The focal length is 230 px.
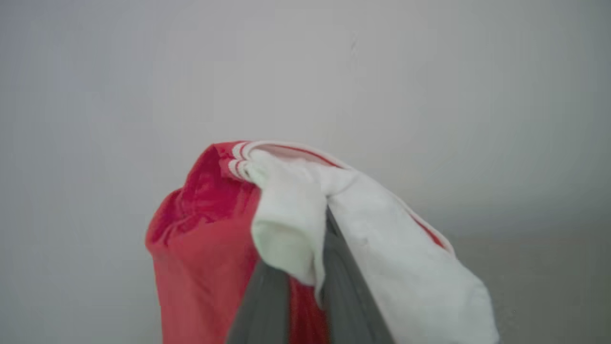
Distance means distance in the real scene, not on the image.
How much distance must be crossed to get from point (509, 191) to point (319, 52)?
0.449 m

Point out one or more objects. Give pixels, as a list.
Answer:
- garment (205, 229)

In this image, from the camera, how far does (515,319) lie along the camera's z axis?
312 millimetres

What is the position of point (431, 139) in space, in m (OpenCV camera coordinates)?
(0.237, -0.048, 0.432)

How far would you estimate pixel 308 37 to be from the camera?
379mm

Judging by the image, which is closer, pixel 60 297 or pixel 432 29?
pixel 432 29

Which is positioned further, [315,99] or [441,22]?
[315,99]

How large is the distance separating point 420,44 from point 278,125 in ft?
0.893

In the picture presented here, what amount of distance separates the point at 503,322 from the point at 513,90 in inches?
13.82

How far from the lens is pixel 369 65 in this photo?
39.0 centimetres

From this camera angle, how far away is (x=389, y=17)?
34.3 cm

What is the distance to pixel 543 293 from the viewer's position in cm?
33.2

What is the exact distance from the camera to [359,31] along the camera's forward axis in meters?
0.363

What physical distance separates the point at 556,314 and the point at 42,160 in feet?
2.979

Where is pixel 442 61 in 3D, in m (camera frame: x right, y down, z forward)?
(0.219, -0.164, 0.364)

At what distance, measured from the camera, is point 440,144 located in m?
0.433

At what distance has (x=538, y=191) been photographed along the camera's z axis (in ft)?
1.439
